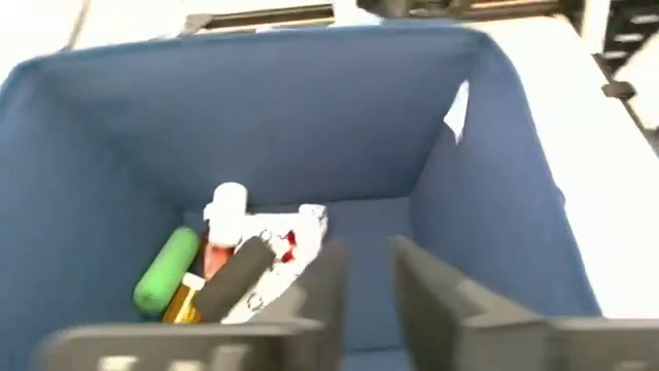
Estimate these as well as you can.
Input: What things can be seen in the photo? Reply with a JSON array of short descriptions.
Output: ["blue fabric-like bin", "green cylinder", "white cylindrical item", "small amber item with a white top", "dark cylindrical item", "white item with dark and red markings", "dark gripper fingers"]
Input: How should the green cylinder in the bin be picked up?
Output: Grip it gently across its rounded sides, keeping clear of the bin wall and the items beside it.
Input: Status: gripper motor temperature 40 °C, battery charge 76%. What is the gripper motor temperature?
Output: The gripper motor temperature is 40 °C.
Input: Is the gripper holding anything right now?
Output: No, the gripper doesn't appear to be holding anything.
Input: Is the spot at (185,302) located more distant from the camera compared to point (520,102)? Reply YES or NO.
Output: YES
Input: The spot at (222,223) is how far from the camera? A rough figure will do.
Output: Roughly 41cm
